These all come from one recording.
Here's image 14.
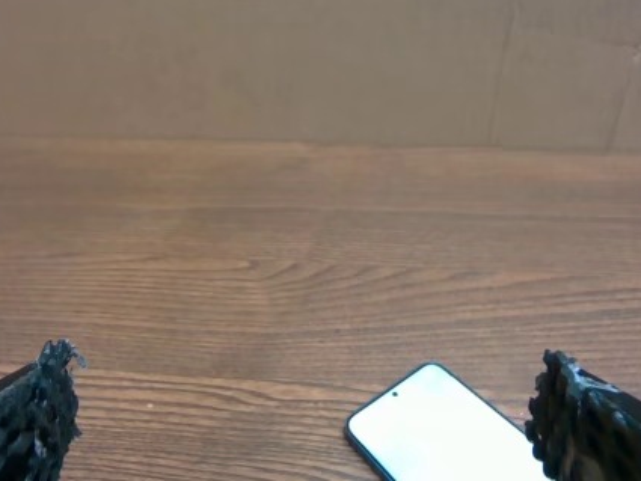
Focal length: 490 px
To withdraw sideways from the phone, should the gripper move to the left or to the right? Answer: left
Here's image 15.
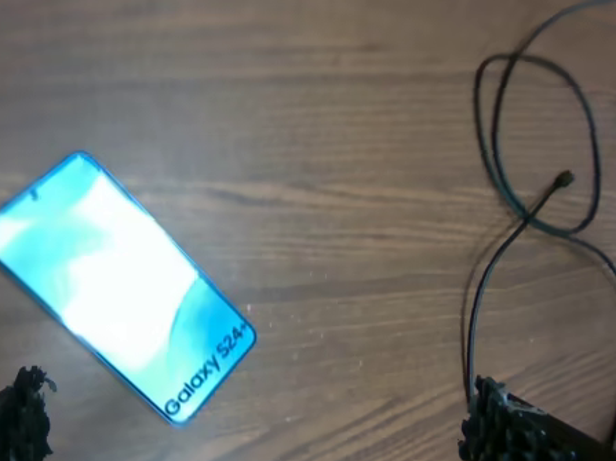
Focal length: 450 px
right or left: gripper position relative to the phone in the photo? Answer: right
